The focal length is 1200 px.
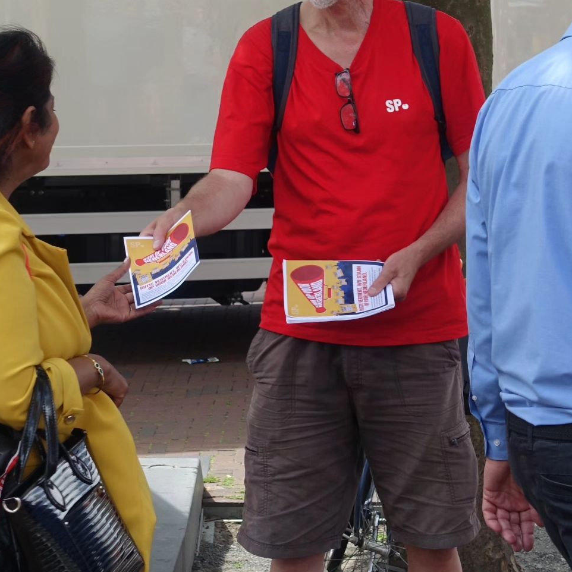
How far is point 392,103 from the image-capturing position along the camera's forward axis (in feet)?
9.53

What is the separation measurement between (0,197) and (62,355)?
33cm

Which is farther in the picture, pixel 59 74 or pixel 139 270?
pixel 59 74

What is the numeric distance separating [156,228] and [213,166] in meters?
0.41

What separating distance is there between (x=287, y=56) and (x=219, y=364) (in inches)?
209

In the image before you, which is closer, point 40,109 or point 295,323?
point 40,109

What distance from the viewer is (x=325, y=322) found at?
9.46 ft

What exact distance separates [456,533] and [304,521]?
0.38m

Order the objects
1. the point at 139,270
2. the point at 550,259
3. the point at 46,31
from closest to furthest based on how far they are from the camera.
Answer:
1. the point at 550,259
2. the point at 139,270
3. the point at 46,31

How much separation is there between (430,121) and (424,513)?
0.97m

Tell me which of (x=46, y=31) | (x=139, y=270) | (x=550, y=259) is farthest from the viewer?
(x=46, y=31)

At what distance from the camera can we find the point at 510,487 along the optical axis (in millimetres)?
2425

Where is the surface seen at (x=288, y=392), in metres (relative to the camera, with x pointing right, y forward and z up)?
(0.01, 3.00, -0.27)

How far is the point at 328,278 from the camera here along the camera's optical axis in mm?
2786

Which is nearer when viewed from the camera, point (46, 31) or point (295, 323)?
point (295, 323)

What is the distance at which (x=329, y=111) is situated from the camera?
2.92 meters

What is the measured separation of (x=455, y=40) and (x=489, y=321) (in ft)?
3.14

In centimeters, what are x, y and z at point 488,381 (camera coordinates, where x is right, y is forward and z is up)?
(40, 235, -19)

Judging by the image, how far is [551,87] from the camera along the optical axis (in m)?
2.06

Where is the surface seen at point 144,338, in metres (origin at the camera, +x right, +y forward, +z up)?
(-1.08, 9.16, -0.40)

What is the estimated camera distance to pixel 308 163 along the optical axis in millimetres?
2936

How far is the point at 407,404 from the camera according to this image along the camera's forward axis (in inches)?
116

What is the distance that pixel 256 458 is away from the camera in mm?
3054
